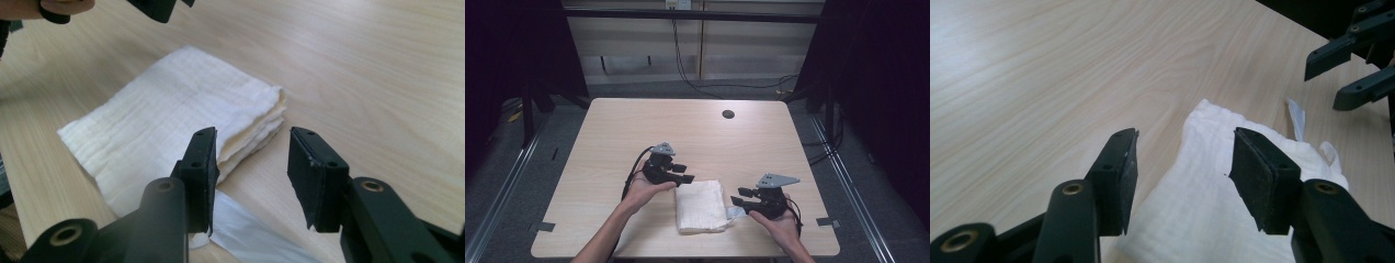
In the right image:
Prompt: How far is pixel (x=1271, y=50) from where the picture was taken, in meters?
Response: 0.326 meters

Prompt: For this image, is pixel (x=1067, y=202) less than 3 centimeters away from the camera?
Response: No

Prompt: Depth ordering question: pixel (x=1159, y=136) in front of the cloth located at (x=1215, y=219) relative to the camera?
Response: No

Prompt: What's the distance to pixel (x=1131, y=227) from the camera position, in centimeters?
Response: 15.2 centimeters

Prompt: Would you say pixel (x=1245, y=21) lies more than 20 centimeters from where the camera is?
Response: Yes

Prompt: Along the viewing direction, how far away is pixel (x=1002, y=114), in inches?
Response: 7.0 inches

